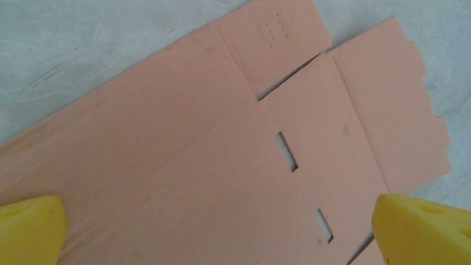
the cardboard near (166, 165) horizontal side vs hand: left
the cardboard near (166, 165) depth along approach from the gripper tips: 2.3 cm
